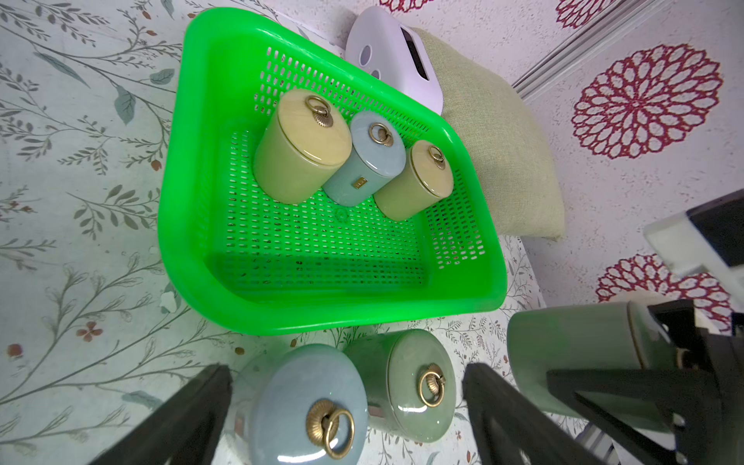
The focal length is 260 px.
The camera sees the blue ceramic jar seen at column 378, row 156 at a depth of 0.28m.
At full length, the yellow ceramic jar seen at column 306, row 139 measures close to 0.11m.
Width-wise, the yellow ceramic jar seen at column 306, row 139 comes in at 0.07m.
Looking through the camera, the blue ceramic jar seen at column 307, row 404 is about 0.16m away.
